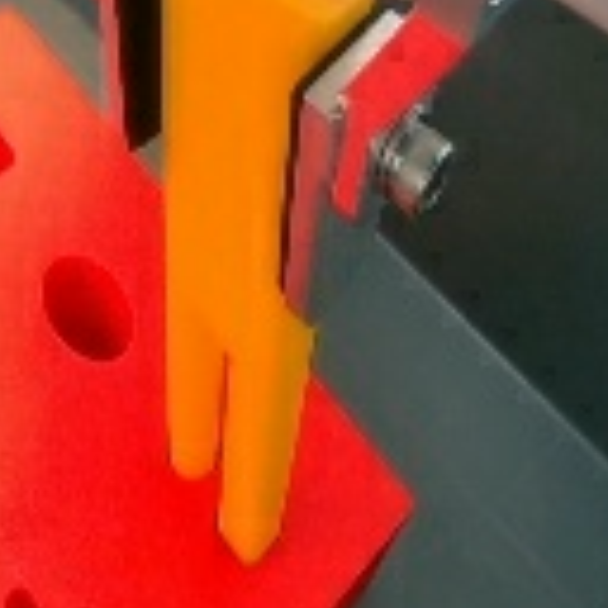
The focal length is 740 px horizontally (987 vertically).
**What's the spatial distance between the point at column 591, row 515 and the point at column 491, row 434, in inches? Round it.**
About 2in

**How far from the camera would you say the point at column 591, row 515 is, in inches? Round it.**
About 13in

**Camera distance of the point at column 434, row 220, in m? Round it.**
About 0.35m

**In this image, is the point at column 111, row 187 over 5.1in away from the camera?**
Yes

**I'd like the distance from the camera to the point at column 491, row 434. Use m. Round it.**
About 0.33m

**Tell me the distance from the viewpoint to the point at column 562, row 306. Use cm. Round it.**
About 33cm

